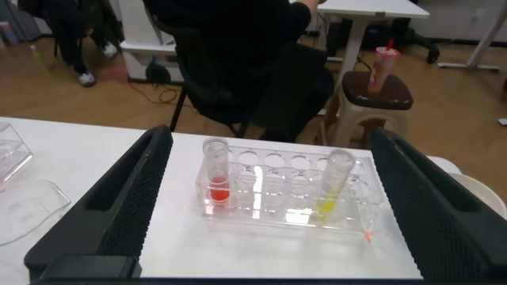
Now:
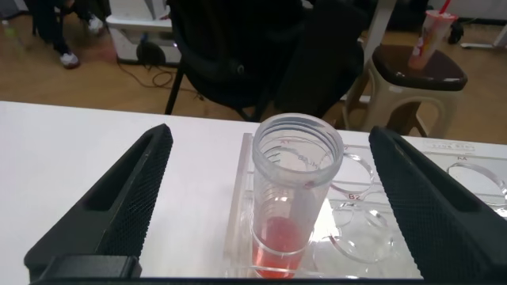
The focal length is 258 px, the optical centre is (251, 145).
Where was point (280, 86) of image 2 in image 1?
[258, 108]
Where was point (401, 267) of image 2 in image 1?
[279, 204]
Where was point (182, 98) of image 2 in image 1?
[185, 113]
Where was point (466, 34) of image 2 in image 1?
[444, 54]
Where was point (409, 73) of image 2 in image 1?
[367, 95]
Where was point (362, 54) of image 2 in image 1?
[332, 79]
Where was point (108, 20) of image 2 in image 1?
[121, 45]
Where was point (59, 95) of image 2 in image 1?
[78, 110]
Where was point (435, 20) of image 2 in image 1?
[383, 55]
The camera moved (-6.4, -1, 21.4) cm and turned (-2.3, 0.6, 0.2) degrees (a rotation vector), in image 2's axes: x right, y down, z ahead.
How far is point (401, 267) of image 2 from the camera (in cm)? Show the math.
In image 1: (279, 204)
Lens distortion: small
Corrected for the turn = (279, 204) rotated by (2.3, -0.6, -0.2) degrees = (276, 193)
Disparity in x = 276 - 401 = -125 px
Pixels from centre = 276 - 251 = 25 px
Depth = (focal length × move right - pixels from centre × move ahead) / disparity = (258 × (-6.4) - 25 × 21.4) / (-125) = (-1651.2 - 535) / (-125) = -2186.2 / (-125) = 17.5 cm
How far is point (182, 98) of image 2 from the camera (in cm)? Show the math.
In image 1: (185, 113)
Lens distortion: small
Corrected for the turn = (185, 113) rotated by (2.3, -0.6, -0.2) degrees = (182, 103)
Disparity in y = 103 - 98 = 5 px, too small to triangulate
Estimated depth ≈ 155.7 cm
